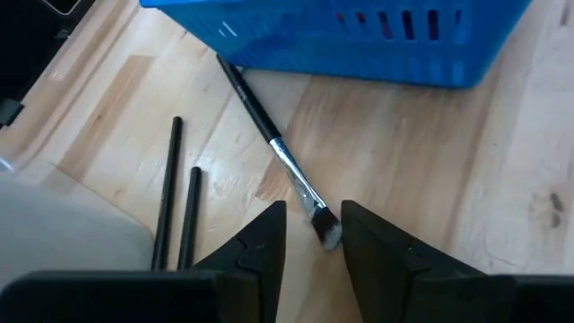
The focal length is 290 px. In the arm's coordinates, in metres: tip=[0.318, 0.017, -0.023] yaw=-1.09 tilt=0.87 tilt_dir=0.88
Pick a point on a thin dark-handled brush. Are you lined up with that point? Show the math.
Thin dark-handled brush: at (326, 222)
Going straight down, the gripper lands at: (315, 213)
Gap right in the image ≈ 0.006 m
Gap up in the image ≈ -0.005 m
Image right, in the arm's axes = (cos(yaw), sin(yaw)) = (cos(-1.09), sin(-1.09)) = (0.462, -0.887)
Image up, in the arm's axes = (-sin(yaw), cos(yaw)) = (0.887, 0.462)
Move = gap right × image right + gap up × image up = 0.006 × (0.462, -0.887) + (-0.005) × (0.887, 0.462) = (-0.002, -0.008) m
Target = tip + move = (0.318, 0.017) + (-0.002, -0.008) = (0.316, 0.009) m
Distance to move = √((-0.002)² + (-0.008)²) = 0.008 m
Lined up (within 0.02 m)? 0.008 < 0.02, so yes
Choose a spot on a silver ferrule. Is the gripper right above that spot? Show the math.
Silver ferrule: at (311, 201)
Going straight down, the gripper lands at: (315, 213)
Gap right in the image ≈ 0.001 m
Gap up in the image ≈ 0.002 m
Image right, in the arm's axes = (cos(yaw), sin(yaw)) = (cos(-1.09), sin(-1.09)) = (0.462, -0.887)
Image up, in the arm's axes = (-sin(yaw), cos(yaw)) = (0.887, 0.462)
Move = gap right × image right + gap up × image up = 0.001 × (0.462, -0.887) + 0.002 × (0.887, 0.462) = (0.002, 0.000) m
Target = tip + move = (0.318, 0.017) + (0.002, 0.000) = (0.320, 0.017) m
Distance to move = √(0.002² + 0.000²) = 0.002 m
Lined up (within 0.02 m)? 0.002 < 0.02, so yes
